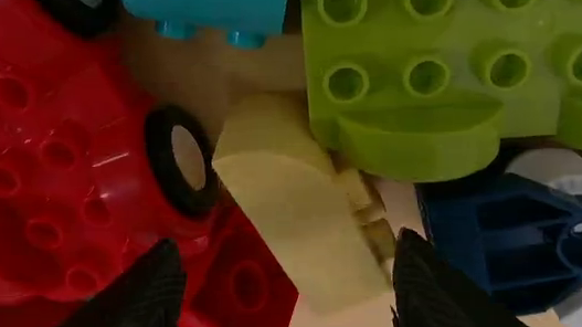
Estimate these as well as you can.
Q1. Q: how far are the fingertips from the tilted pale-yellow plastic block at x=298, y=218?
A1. 12 mm

